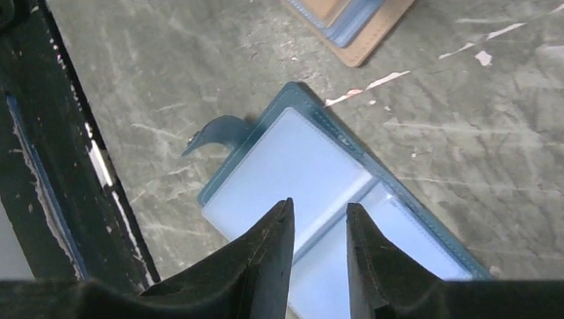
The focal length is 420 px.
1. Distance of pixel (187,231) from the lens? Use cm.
It's about 30 cm away.
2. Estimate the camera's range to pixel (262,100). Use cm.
Estimated at 26 cm.
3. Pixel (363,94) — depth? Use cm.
Pixel (363,94) sits about 23 cm away.
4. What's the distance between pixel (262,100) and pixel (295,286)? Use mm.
Roughly 113 mm.
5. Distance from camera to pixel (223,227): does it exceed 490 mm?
no
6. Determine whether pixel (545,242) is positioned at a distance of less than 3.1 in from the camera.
no
